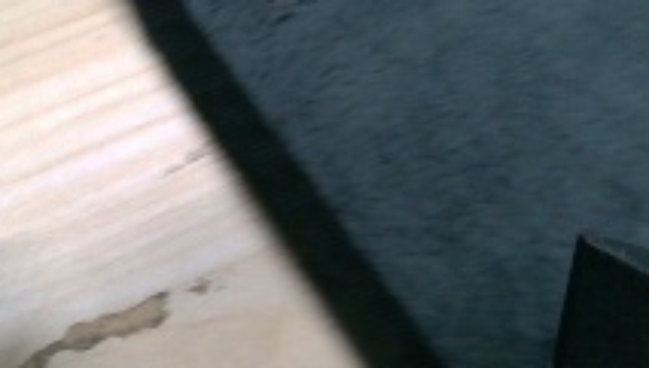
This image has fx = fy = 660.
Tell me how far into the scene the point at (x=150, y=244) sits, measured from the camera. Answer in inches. 4.3in or so.
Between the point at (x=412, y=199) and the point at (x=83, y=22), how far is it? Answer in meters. Approximately 0.074m.
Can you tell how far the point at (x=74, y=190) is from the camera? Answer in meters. Close to 0.111m.
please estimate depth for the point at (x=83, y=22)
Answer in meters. The camera is 0.130m from the point at (x=83, y=22).
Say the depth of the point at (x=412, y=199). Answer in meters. 0.123m from the camera.
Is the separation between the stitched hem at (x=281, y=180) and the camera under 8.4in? Yes
